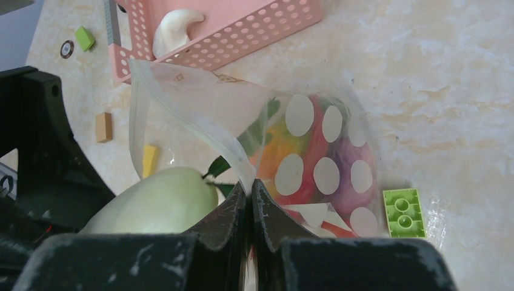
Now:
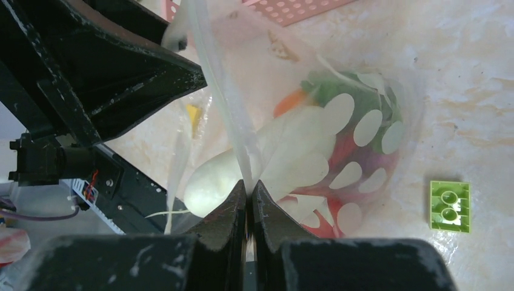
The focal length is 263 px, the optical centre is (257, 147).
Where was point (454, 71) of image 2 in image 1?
[387, 88]
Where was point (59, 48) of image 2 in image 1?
moved
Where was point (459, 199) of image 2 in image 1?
[411, 205]
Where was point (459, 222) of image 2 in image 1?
[415, 228]
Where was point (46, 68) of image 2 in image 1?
moved
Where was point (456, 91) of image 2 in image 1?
[391, 105]
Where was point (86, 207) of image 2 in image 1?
hidden
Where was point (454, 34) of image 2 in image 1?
[381, 56]
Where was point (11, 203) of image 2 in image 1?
out of view
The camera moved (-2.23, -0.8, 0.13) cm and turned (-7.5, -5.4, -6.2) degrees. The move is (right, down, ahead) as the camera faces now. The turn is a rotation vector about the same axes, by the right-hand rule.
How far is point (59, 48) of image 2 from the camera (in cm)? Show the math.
In image 1: it moved, so can't triangulate
Depth by eye: about 11.1 cm
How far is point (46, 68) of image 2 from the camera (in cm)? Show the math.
In image 1: it moved, so can't triangulate
Depth by eye: about 11.1 cm
